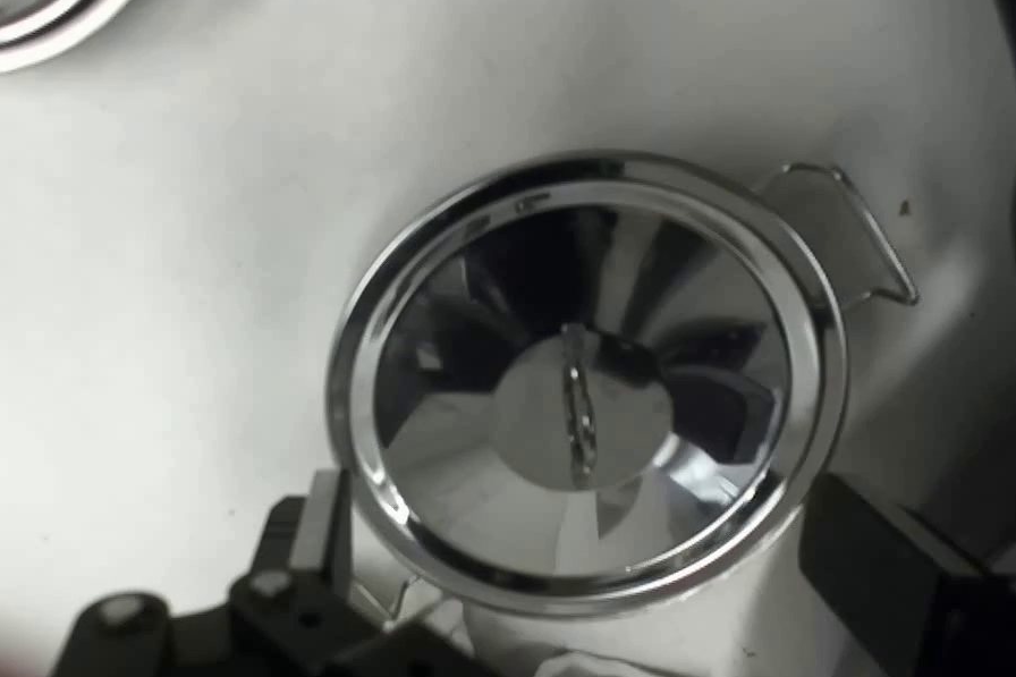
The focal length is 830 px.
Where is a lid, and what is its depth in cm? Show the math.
Pixel: (584, 390)
Edges: (342, 464), (835, 300)
Size in pixels = sqrt((835 - 342)^2 + (464 - 300)^2) = 520 px
True size: about 10.3 cm
Depth = focal length * true size / size in pixels = 830 * 10.3 / 520 = 16.4 cm
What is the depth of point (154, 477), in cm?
22.3
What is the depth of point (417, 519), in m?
0.180
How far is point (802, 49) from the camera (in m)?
0.170
